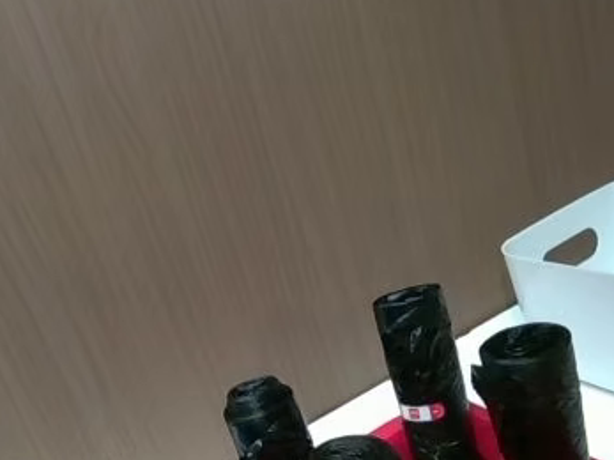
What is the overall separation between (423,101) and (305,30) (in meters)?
0.136

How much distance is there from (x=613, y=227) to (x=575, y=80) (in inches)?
6.61

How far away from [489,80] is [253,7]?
0.828 ft

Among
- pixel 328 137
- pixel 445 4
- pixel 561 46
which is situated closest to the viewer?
pixel 328 137

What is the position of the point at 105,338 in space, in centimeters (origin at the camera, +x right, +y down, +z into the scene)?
(-16.0, 8.6, 54.1)

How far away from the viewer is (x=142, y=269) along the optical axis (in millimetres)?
549

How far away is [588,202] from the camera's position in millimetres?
664

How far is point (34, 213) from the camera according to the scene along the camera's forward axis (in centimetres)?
50.5

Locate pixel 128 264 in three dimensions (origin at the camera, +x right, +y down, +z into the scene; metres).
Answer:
(-0.141, 0.027, 0.543)

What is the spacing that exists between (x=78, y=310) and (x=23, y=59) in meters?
0.188

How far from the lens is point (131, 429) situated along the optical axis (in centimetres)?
56.0

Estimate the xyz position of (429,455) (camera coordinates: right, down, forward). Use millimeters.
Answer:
(79, 147, 448)

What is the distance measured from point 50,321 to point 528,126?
496 mm

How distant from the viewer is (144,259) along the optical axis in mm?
549

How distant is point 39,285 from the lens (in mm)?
512

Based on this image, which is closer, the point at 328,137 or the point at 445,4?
the point at 328,137

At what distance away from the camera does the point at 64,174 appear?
0.512 m

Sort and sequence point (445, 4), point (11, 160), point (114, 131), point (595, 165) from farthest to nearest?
1. point (595, 165)
2. point (445, 4)
3. point (114, 131)
4. point (11, 160)

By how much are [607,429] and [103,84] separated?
17.98 inches

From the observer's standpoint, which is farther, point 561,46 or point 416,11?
point 561,46

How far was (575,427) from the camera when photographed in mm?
356

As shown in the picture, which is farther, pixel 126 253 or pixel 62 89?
pixel 126 253

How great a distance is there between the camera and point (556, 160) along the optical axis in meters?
0.747
